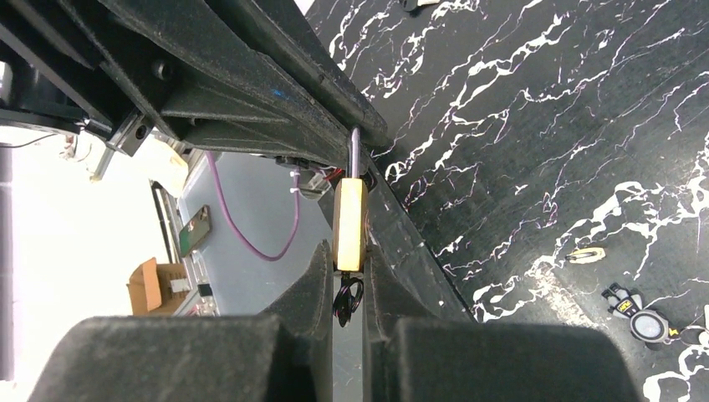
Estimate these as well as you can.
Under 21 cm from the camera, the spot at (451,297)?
no
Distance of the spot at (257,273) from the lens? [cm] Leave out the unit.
70.5
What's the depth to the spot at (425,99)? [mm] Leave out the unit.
490
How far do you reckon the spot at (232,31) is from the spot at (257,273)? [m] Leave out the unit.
0.641
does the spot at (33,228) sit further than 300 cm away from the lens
no
